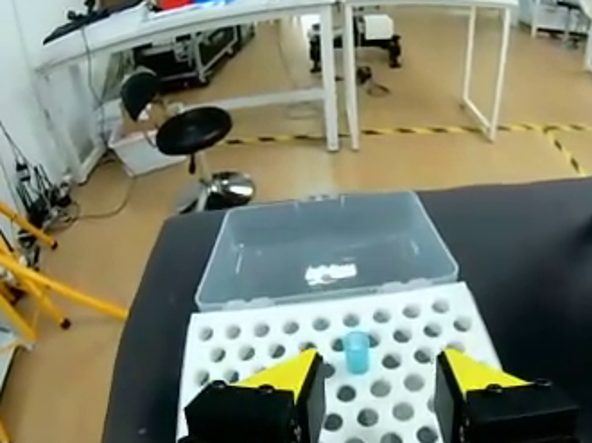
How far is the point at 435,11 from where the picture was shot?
419.0 centimetres

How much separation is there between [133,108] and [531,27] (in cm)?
412.4

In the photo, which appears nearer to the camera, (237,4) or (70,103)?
(237,4)

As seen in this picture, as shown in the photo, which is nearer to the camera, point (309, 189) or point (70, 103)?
point (309, 189)

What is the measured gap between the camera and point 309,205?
0.262m

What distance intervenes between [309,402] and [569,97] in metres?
2.861

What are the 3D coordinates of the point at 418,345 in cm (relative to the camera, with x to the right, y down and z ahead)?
(4.8, 5.0, 14.2)

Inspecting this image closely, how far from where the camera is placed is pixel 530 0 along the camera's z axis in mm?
3248

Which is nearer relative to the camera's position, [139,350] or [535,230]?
[139,350]

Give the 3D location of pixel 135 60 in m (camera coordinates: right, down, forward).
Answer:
(-1.298, -1.201, 2.582)

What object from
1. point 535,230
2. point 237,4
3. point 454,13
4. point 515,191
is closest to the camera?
point 535,230

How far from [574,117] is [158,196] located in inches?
95.47

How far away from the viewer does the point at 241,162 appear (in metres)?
1.887

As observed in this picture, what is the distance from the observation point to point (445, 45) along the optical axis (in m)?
2.996

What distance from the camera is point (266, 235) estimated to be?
0.879 ft

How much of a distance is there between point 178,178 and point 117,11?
2.909 ft

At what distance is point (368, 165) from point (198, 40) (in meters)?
1.800

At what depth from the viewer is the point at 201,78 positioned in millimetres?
2761

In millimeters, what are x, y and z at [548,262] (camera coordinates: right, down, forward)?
(181, 32, 233)

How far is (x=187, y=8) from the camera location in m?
1.460

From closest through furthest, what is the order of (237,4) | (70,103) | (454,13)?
1. (237,4)
2. (70,103)
3. (454,13)

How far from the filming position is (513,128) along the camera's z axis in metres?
1.800

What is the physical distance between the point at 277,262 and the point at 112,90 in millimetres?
2817
